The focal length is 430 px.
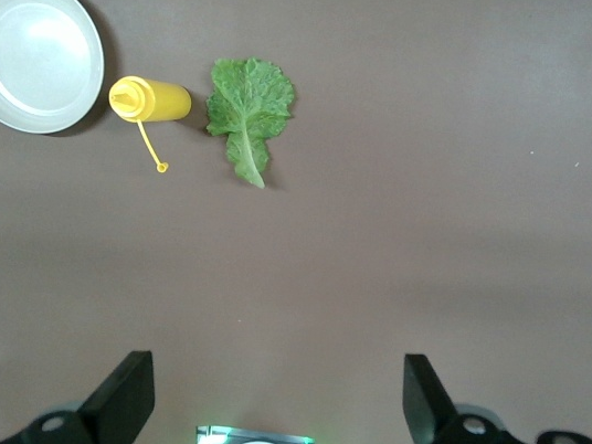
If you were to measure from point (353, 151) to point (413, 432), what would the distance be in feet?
1.593

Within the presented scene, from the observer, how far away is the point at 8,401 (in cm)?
73.7

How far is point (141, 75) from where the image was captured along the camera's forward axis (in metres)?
0.583

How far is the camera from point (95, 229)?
646 millimetres

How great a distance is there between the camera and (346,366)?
676 mm

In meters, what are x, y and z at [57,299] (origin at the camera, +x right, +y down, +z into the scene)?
(-0.372, 0.121, 0.681)

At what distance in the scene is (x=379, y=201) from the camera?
60.4 cm

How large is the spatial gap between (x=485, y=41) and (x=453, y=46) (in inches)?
1.64

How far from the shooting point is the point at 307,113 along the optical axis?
22.86 inches

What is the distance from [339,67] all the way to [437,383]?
50.4 cm

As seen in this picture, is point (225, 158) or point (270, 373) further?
point (270, 373)

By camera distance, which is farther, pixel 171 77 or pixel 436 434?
pixel 171 77

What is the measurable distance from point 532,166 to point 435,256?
0.183m

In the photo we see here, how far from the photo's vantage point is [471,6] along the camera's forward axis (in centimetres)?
52.8

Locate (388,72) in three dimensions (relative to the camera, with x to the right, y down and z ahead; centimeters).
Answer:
(12.3, -19.9, 55.8)

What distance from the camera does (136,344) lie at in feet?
2.271

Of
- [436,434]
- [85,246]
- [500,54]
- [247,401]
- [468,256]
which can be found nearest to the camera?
[436,434]

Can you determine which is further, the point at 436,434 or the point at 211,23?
the point at 211,23

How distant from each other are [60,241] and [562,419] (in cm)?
83.5

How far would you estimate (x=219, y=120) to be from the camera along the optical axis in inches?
22.79

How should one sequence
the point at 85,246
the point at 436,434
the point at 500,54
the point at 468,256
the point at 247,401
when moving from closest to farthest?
the point at 436,434 → the point at 500,54 → the point at 468,256 → the point at 85,246 → the point at 247,401

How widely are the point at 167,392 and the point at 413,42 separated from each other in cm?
65.2

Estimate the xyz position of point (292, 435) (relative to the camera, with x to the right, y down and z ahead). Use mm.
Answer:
(-6, 355, 718)
